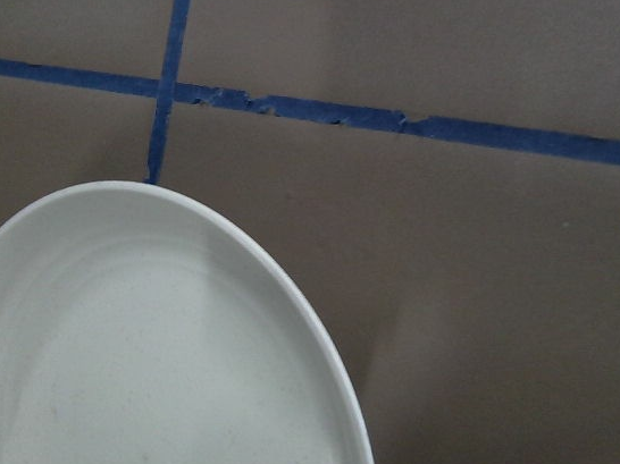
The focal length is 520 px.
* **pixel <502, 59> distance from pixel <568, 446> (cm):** 16
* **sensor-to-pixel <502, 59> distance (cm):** 21
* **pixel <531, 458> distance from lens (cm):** 21
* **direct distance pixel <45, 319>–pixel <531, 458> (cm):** 20
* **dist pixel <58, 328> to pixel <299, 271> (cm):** 10
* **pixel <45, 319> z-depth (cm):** 21
